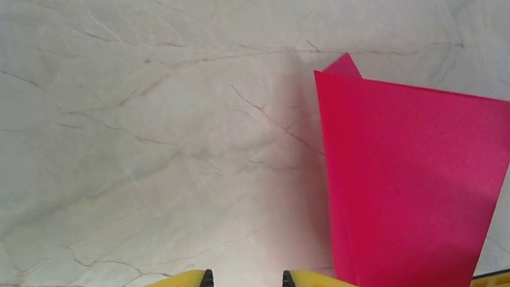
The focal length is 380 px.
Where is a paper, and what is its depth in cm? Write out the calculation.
Location: (418, 157)
Edges: (326, 161), (493, 212)
Size in pixels = √((493 − 326)² + (212 − 161)²) = 175 px
Real size ≈ 6.6 cm
Depth = focal length × real size ÷ size in pixels = 380 × 6.6 ÷ 175 = 14.3 cm
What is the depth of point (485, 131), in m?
0.14
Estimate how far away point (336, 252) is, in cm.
16.2
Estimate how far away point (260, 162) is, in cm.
16.0
